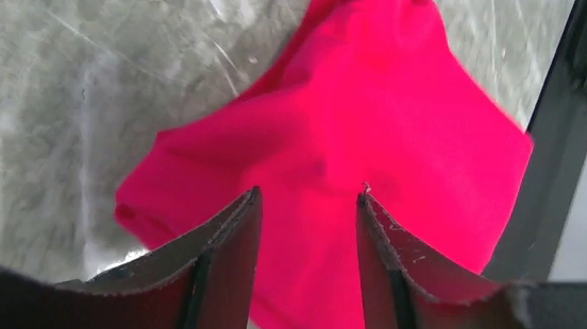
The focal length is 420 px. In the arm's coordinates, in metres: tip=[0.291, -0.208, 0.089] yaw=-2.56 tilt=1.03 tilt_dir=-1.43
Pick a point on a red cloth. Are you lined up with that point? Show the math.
Red cloth: pixel (367, 99)
Where the gripper would land, going straight down: (224, 186)
Error right in the image ~ 0.063 m
Error up in the image ~ 0.046 m
Image right, in the arm's axes = (cos(yaw), sin(yaw)) = (cos(-2.56), sin(-2.56)) = (-0.836, -0.549)
Image up, in the arm's axes = (-sin(yaw), cos(yaw)) = (0.549, -0.836)
Move = error right * image right + error up * image up = 0.063 * (-0.836, -0.549) + 0.046 * (0.549, -0.836) = (-0.027, -0.073) m
Goal = tip + move = (0.291, -0.208) + (-0.027, -0.073) = (0.264, -0.281) m
Length of the move = sqrt((-0.027)**2 + (-0.073)**2) = 0.078 m
Lined up (within 0.02 m)? 0.078 >= 0.02, so no
